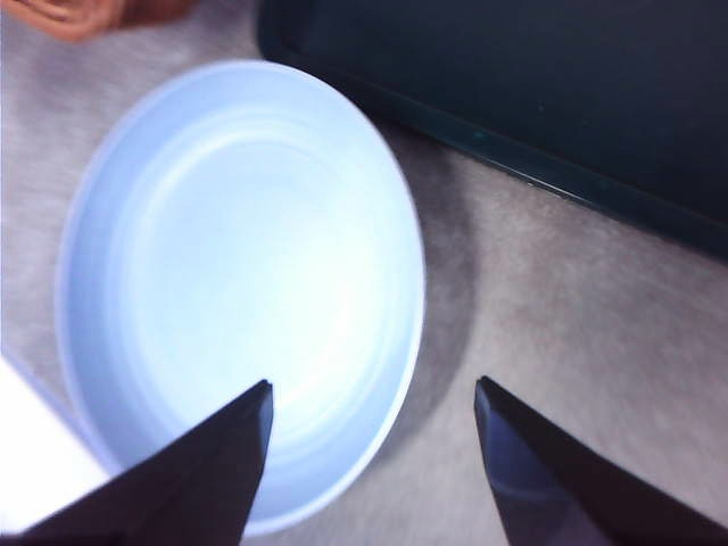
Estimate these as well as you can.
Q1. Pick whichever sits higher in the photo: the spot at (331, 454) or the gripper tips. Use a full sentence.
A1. In the photo, the gripper tips appear higher than the spot at (331, 454).

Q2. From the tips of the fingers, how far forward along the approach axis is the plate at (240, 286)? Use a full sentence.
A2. The forward distance from the fingertips along the gripper's axis to the plate is 12.4 centimetres.

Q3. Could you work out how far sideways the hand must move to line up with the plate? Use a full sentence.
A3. The lateral shift required before the jaws line up with the plate is 6.5 centimetres left.

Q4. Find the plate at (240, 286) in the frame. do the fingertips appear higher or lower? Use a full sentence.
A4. In the frame, the fingertips appear lower than the plate at (240, 286).

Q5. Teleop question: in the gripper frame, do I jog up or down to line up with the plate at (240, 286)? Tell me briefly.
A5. It's down.

